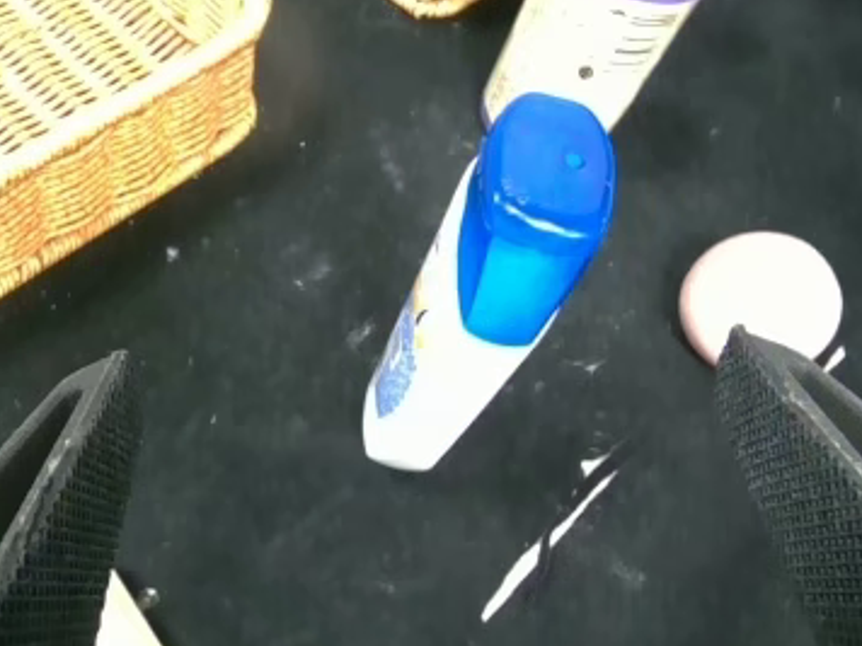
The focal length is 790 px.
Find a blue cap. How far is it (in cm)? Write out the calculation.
Pixel: (543, 180)
Edge pixels: (504, 345), (565, 101)
Size in pixels = √((565 - 504)² + (345 - 101)²) = 252 px
True size ≈ 6.1 cm
Depth = focal length · true size / size in pixels = 790 · 6.1 / 252 = 19.1 cm
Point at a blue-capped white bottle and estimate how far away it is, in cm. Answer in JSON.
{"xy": [521, 231], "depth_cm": 17.8}
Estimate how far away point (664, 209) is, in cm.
39.8
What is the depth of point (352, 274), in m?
0.35
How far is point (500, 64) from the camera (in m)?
0.38
